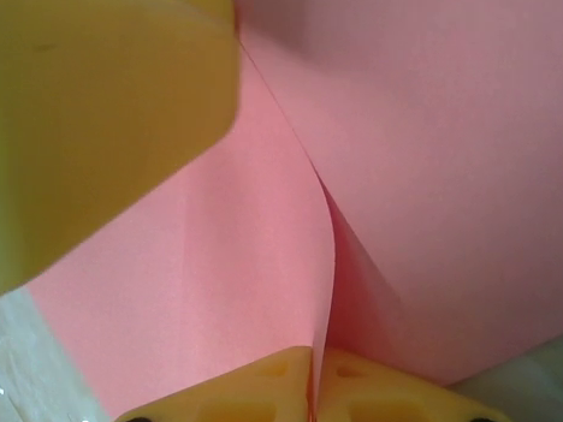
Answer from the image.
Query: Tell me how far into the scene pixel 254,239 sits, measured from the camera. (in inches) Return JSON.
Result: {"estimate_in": 3.9}
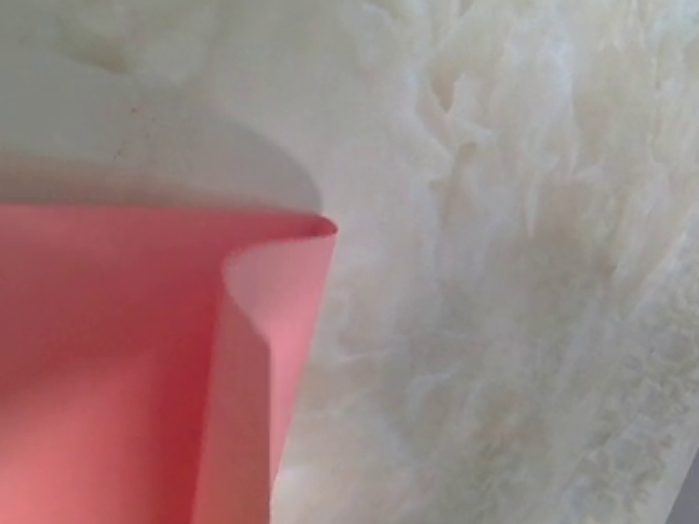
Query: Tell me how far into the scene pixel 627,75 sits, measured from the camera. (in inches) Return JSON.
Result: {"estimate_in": 9.6}
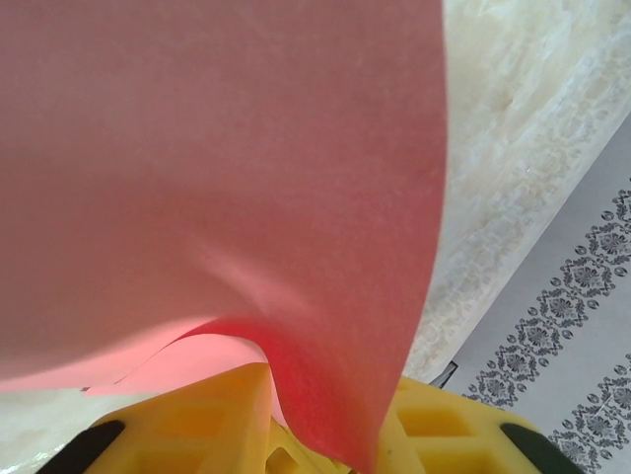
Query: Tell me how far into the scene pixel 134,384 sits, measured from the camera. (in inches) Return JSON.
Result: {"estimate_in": 4.8}
